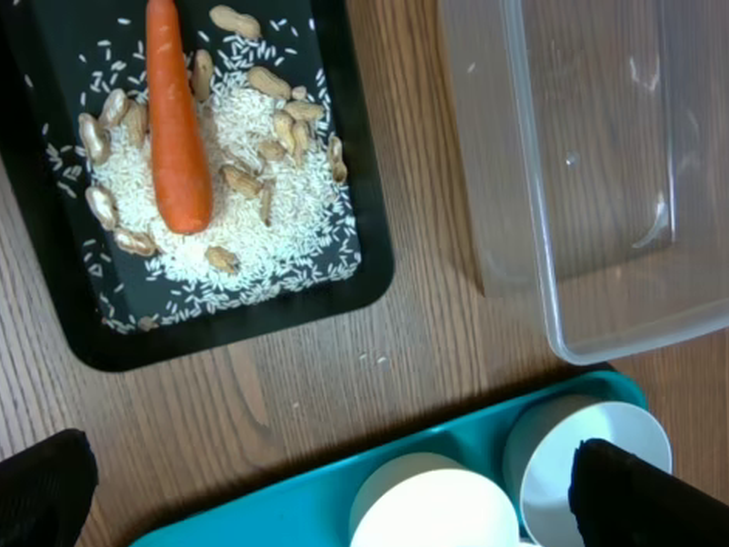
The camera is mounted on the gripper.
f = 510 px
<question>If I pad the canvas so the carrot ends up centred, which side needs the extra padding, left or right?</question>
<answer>Left.</answer>
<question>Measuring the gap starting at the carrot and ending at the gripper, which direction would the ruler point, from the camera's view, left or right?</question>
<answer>Right.</answer>
